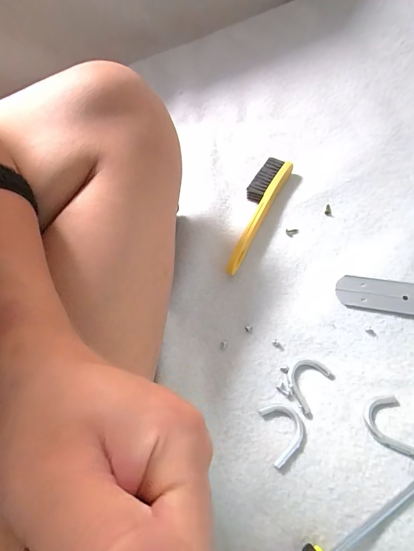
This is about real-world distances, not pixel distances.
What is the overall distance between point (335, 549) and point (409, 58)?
0.670 meters

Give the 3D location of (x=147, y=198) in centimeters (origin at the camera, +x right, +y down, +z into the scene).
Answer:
(-4.7, -6.1, 25.1)

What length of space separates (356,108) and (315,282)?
12.08 inches

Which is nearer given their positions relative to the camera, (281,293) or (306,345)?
(306,345)

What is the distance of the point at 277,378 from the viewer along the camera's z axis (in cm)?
28.0

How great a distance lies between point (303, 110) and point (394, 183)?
0.176m

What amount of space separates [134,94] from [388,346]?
307 millimetres

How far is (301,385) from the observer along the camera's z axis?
278mm

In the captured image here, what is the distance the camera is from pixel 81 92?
23.7 centimetres

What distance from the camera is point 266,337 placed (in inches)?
11.76

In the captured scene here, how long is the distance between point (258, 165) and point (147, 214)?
0.219 meters

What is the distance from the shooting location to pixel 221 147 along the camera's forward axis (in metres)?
0.425

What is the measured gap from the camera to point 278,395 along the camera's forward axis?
0.274 metres

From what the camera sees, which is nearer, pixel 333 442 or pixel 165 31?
pixel 333 442

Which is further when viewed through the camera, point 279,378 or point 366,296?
point 366,296

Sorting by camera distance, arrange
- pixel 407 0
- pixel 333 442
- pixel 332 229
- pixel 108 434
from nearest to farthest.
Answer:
pixel 108 434 → pixel 333 442 → pixel 332 229 → pixel 407 0

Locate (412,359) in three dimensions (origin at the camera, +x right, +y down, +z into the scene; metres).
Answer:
(0.182, 0.074, 0.281)

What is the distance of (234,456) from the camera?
0.253 meters

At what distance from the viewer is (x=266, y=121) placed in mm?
454

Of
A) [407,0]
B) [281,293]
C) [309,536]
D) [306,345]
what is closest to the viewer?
[309,536]

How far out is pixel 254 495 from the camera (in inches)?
9.46

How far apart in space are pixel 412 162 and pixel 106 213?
401mm

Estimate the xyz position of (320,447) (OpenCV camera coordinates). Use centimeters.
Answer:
(9.0, 13.6, 25.1)
